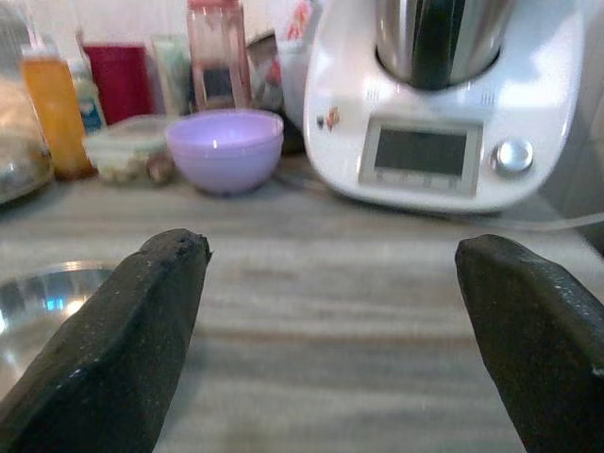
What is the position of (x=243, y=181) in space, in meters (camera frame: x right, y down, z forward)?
(-0.068, -0.044, 0.439)

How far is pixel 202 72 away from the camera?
1.718 ft

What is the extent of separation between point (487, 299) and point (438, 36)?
1.156ft

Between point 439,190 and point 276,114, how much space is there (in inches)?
12.58

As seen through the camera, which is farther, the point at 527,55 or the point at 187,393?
the point at 527,55

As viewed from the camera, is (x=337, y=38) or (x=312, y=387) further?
(x=337, y=38)

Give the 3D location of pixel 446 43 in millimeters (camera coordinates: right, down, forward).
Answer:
(141, -172, 374)

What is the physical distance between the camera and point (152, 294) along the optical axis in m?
0.067

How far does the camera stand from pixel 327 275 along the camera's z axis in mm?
315

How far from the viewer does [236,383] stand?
0.218m

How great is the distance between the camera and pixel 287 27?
1.970 ft

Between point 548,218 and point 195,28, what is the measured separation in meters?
0.482

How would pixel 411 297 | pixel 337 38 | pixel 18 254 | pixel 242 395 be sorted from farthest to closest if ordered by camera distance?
pixel 337 38 > pixel 18 254 > pixel 411 297 > pixel 242 395

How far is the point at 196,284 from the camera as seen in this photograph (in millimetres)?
91

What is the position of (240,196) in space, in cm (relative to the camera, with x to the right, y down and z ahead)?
(-7.5, -2.8, 45.8)

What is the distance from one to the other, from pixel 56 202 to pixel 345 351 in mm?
393

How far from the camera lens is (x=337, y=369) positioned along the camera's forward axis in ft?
0.746

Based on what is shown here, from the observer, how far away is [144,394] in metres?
0.065

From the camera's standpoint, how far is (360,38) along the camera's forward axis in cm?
47.0

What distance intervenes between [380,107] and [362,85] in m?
0.037

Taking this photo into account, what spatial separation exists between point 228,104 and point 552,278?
529mm

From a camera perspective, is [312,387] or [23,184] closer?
[312,387]

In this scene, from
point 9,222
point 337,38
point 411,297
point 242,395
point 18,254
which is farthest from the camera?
point 337,38
